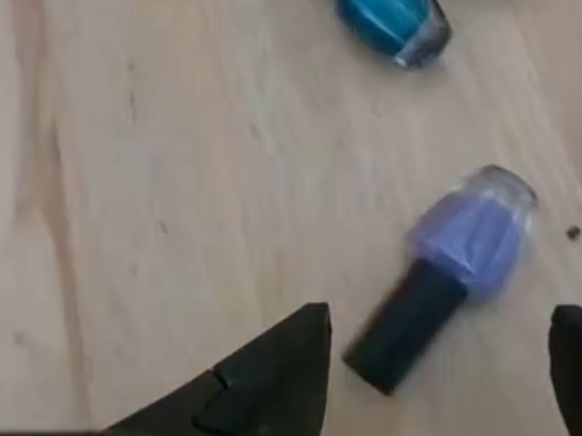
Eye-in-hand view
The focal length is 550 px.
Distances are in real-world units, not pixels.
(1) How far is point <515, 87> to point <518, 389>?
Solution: approx. 8.6 centimeters
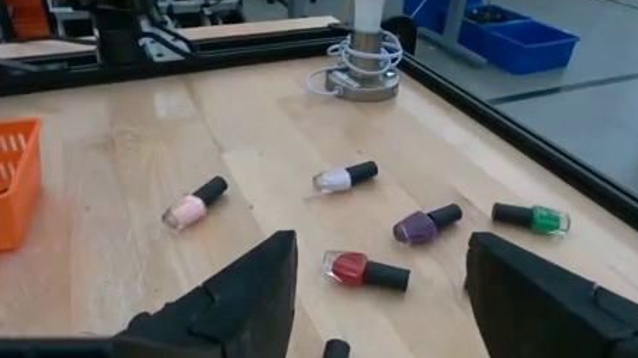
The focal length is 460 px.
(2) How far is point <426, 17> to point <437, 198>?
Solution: approx. 309.8 centimeters
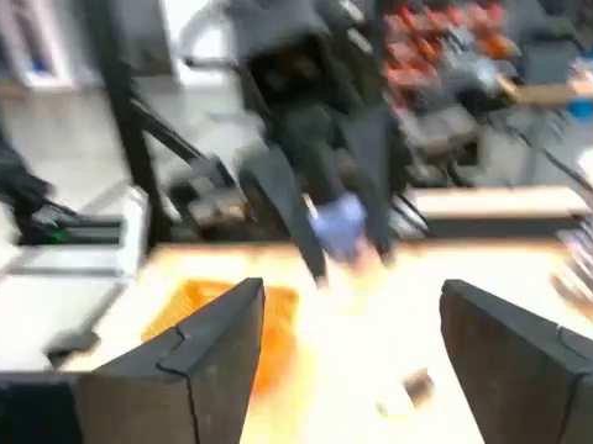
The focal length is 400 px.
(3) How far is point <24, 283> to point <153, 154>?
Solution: approx. 200.7 centimeters
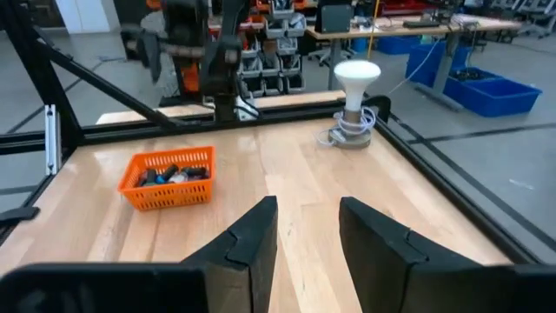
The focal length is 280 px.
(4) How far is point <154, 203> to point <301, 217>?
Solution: approx. 24.5 centimeters
